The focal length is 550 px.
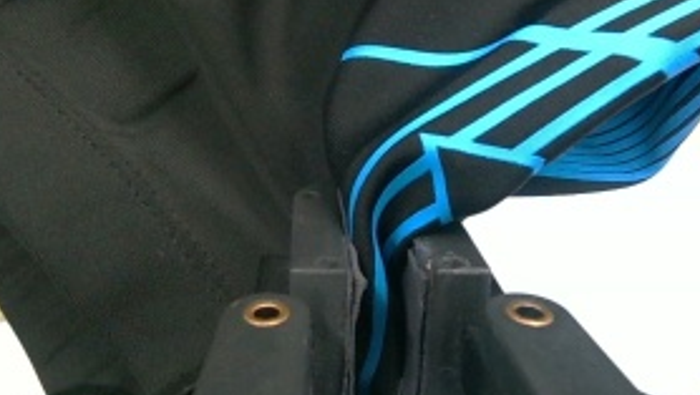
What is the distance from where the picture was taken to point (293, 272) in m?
0.075

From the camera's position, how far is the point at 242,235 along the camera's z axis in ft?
0.370

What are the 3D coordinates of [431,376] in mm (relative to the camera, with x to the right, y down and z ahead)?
(12, 26, 80)

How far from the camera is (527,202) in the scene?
304 millimetres

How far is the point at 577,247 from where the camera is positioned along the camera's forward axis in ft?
0.949

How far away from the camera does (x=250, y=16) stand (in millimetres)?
120

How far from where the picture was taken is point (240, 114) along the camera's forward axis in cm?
12.5

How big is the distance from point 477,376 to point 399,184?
31 millimetres

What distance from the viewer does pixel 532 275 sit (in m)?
0.277

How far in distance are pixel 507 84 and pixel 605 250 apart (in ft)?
0.760

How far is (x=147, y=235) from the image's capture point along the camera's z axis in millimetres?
108

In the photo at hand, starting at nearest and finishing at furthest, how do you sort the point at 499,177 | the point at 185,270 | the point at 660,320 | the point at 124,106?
1. the point at 499,177
2. the point at 185,270
3. the point at 124,106
4. the point at 660,320

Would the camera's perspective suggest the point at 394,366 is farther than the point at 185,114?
No

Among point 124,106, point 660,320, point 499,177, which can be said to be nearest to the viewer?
point 499,177

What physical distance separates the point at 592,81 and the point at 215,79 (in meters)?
0.082

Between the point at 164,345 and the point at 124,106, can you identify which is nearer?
the point at 164,345

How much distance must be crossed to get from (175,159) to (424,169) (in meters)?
0.063

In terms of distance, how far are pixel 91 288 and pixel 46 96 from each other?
51 millimetres

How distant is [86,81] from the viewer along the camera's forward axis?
0.129m

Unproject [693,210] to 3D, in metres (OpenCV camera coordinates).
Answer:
(0.188, 0.007, 0.310)

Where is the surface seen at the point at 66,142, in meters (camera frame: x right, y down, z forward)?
(-0.061, -0.012, 0.115)

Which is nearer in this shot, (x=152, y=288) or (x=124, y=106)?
(x=152, y=288)

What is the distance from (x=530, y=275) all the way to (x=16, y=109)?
0.235m
